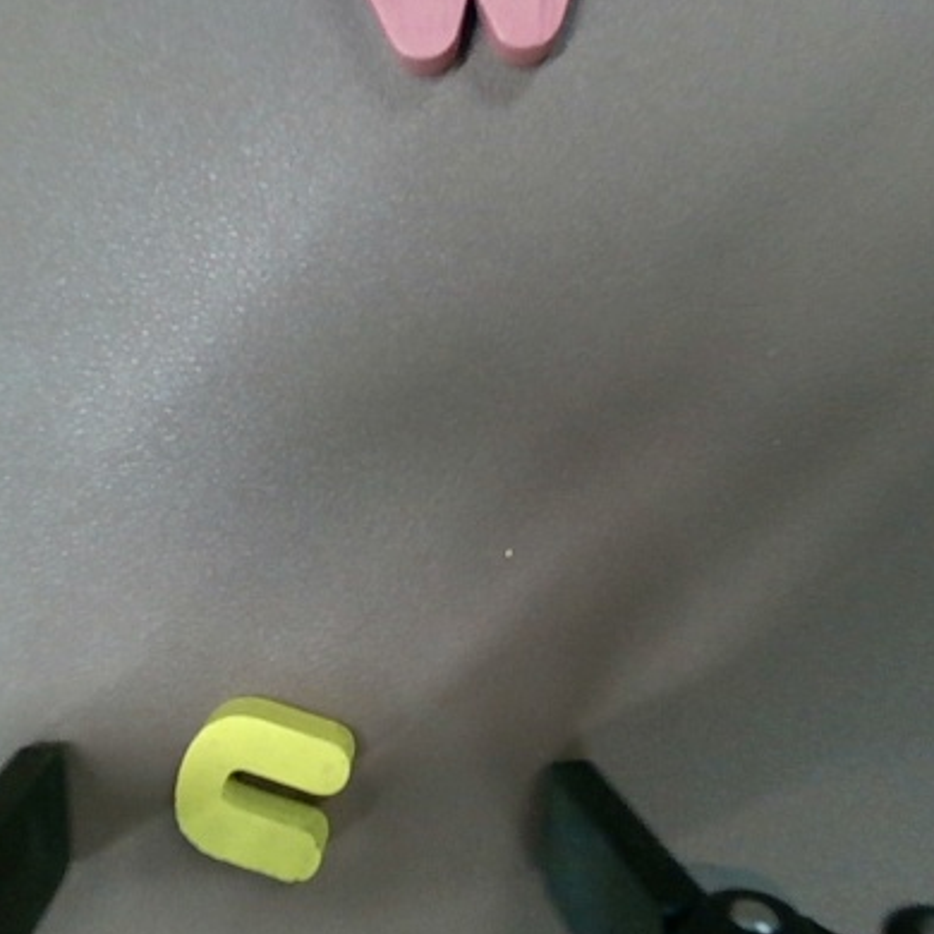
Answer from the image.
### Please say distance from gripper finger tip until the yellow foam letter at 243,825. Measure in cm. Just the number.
2.6

